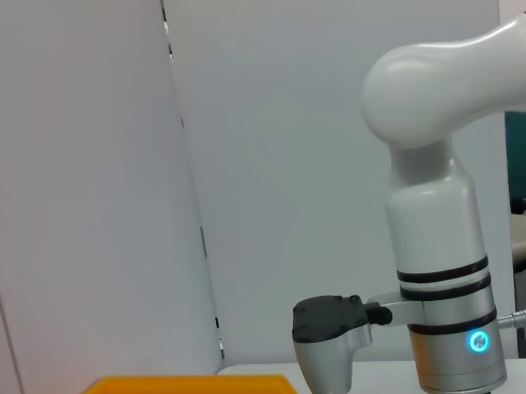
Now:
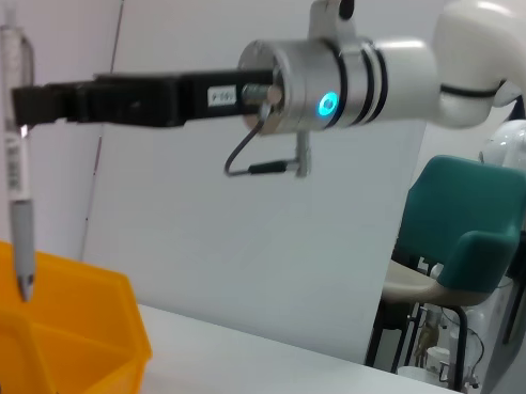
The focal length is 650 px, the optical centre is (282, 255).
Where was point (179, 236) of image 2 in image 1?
[299, 290]
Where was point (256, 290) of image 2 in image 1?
hidden
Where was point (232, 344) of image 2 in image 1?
[386, 379]
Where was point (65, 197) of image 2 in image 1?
[190, 293]
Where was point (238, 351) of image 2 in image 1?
[395, 385]
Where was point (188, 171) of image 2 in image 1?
[288, 229]
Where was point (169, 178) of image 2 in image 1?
[273, 242]
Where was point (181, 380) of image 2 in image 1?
out of view
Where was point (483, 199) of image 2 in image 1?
out of view
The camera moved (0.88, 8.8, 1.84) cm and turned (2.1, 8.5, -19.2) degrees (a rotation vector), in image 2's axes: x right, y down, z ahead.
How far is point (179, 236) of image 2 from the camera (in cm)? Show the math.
Match in image 1: (299, 290)
Lens distortion: small
Without the rotation = (299, 290) rotated by (-2.1, -8.5, 19.2) degrees = (187, 301)
Disparity in y = 301 - 236 = 65 px
Pixels from centre = 301 - 255 = 46 px
Depth = (focal length * move down - pixels from centre * move ahead) / disparity = (650 * 8.8 - 46 * 1.84) / 65 = (5720 - 84.64) / 65 = 5635.36 / 65 = 86.7 cm
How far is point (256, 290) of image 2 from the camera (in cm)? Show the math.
Match in image 1: hidden, so can't triangulate
Depth: about 85.0 cm
